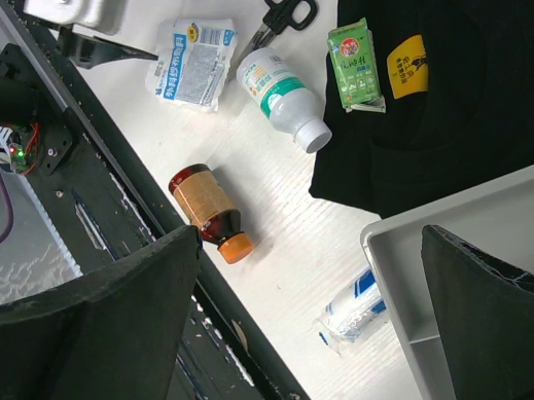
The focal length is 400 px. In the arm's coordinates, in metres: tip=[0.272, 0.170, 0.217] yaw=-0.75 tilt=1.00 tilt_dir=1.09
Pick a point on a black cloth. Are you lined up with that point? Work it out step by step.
Black cloth: at (528, 26)
Going straight down, the gripper lands at: (388, 221)
Error right in the picture ≈ 0.094 m
Error up in the picture ≈ 0.138 m
Picture right, in the arm's axes = (cos(yaw), sin(yaw)) = (cos(-0.75), sin(-0.75)) = (0.732, -0.682)
Picture up, in the arm's axes = (-sin(yaw), cos(yaw)) = (0.682, 0.732)
Move = error right * picture right + error up * picture up = 0.094 * (0.732, -0.682) + 0.138 * (0.682, 0.732) = (0.163, 0.037) m
Goal = tip + move = (0.272, 0.170) + (0.163, 0.037) = (0.435, 0.207) m
Distance to move = sqrt(0.163^2 + 0.037^2) = 0.167 m
Lined up (within 0.02 m)? 0.167 >= 0.02, so no
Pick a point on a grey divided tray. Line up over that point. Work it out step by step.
Grey divided tray: at (531, 217)
Going straight down, the gripper lands at: (388, 221)
Error right in the picture ≈ 0.093 m
Error up in the picture ≈ 0.002 m
Picture right, in the arm's axes = (cos(yaw), sin(yaw)) = (cos(-0.75), sin(-0.75)) = (0.732, -0.682)
Picture up, in the arm's axes = (-sin(yaw), cos(yaw)) = (0.682, 0.732)
Move = error right * picture right + error up * picture up = 0.093 * (0.732, -0.682) + 0.002 * (0.682, 0.732) = (0.069, -0.062) m
Goal = tip + move = (0.272, 0.170) + (0.069, -0.062) = (0.341, 0.108) m
Distance to move = sqrt(0.069^2 + (-0.062)^2) = 0.093 m
Lined up to begin with (within 0.02 m)? 0.093 >= 0.02, so no
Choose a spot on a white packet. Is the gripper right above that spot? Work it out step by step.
White packet: at (194, 47)
Going straight down, the gripper lands at: (388, 221)
Error right in the picture ≈ -0.209 m
Error up in the picture ≈ 0.174 m
Picture right, in the arm's axes = (cos(yaw), sin(yaw)) = (cos(-0.75), sin(-0.75)) = (0.732, -0.682)
Picture up, in the arm's axes = (-sin(yaw), cos(yaw)) = (0.682, 0.732)
Move = error right * picture right + error up * picture up = -0.209 * (0.732, -0.682) + 0.174 * (0.682, 0.732) = (-0.034, 0.270) m
Goal = tip + move = (0.272, 0.170) + (-0.034, 0.270) = (0.238, 0.440) m
Distance to move = sqrt((-0.034)^2 + 0.270^2) = 0.272 m
Lined up (within 0.02 m)? 0.272 >= 0.02, so no
